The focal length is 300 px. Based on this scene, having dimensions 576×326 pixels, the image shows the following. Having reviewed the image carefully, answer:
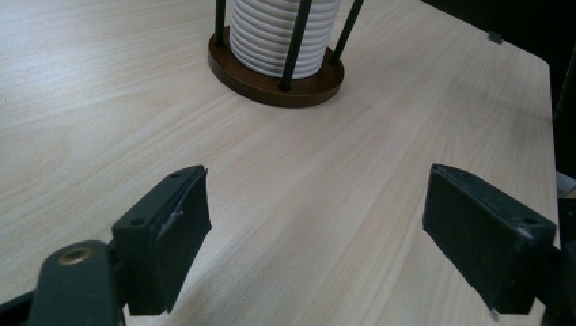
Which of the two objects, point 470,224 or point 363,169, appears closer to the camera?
point 470,224

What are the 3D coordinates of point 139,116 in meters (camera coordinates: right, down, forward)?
(-0.085, -0.027, 0.167)

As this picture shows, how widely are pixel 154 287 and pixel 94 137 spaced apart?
0.385 ft

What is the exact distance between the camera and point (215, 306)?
0.113m

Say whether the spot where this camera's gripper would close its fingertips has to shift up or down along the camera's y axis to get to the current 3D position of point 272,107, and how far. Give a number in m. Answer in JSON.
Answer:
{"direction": "up", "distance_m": 0.045}

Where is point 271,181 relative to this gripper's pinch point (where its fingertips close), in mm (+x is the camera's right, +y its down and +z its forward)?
(-19, 2, 47)

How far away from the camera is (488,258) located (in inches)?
2.71

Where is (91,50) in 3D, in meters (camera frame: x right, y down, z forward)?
(-0.131, -0.075, 0.195)

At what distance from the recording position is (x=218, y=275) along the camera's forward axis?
121mm

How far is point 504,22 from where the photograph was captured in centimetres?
52.0

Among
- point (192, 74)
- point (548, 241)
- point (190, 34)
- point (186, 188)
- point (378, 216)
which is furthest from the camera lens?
point (190, 34)

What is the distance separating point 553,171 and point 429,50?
189 millimetres

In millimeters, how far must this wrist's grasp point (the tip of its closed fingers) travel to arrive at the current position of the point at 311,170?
60

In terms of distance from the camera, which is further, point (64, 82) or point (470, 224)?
point (64, 82)

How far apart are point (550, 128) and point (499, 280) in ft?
1.067

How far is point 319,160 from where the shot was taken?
0.591ft

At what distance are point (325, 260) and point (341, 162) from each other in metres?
0.067

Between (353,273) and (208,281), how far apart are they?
65 mm

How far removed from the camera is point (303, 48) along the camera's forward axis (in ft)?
0.637

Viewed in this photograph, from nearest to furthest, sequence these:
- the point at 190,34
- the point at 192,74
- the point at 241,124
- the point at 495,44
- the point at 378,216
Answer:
1. the point at 378,216
2. the point at 241,124
3. the point at 192,74
4. the point at 190,34
5. the point at 495,44

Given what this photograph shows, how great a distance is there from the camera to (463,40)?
1.385 feet

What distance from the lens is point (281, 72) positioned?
20.4 cm

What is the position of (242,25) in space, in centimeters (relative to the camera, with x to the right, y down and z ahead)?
(-3.0, -9.0, 19.1)

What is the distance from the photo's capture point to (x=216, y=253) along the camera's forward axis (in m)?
0.127

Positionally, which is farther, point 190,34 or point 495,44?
point 495,44

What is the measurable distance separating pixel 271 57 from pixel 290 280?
0.140m

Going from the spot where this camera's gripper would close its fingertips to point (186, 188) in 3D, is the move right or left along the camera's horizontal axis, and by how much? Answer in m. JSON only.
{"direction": "left", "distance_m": 0.037}
